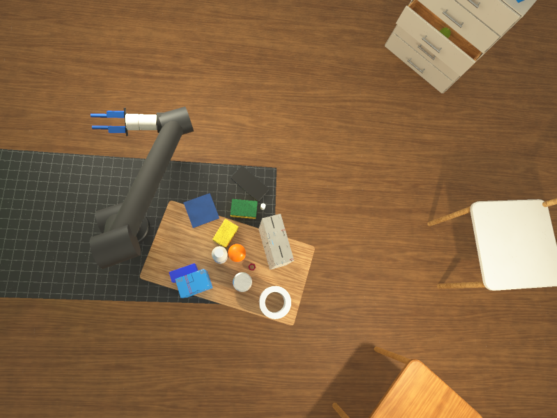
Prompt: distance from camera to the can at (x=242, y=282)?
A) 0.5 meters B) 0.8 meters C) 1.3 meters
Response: C

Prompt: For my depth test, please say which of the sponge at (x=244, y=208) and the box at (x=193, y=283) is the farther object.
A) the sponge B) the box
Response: A

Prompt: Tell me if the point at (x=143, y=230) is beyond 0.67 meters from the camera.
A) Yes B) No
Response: A

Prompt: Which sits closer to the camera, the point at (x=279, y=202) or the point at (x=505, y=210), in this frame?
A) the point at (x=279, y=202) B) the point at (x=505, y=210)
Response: B

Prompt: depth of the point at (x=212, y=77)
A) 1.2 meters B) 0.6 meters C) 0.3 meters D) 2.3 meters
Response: D

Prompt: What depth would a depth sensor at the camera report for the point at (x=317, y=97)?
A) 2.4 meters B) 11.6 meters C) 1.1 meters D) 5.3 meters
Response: A

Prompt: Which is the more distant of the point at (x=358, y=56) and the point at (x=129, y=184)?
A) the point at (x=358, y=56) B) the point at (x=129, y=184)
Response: A

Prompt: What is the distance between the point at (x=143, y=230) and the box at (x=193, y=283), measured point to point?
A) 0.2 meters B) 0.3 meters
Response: B

